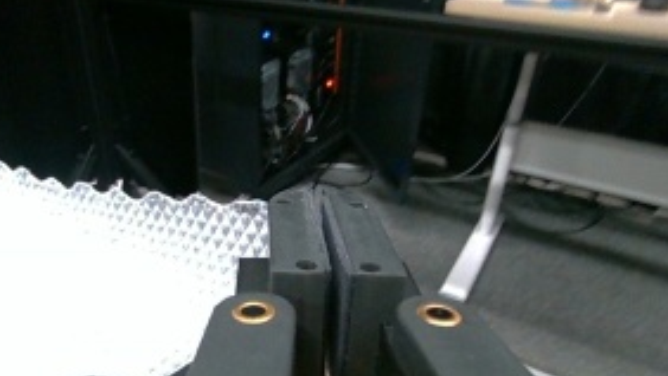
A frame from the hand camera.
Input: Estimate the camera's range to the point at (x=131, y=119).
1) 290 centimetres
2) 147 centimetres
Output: 2)
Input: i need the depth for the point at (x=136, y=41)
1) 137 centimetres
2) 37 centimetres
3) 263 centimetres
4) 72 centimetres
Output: 1)
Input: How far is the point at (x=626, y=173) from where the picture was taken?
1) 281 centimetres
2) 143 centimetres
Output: 2)
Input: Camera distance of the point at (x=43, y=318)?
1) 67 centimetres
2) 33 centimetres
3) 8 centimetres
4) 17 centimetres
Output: 4)
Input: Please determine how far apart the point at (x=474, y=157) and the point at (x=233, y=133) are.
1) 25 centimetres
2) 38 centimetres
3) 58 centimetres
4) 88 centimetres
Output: 4)
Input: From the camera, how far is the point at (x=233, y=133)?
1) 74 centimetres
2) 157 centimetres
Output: 2)
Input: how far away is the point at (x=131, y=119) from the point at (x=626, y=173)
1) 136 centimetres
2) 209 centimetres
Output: 1)
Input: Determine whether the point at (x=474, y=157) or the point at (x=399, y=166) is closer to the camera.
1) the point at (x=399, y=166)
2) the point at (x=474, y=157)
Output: 1)
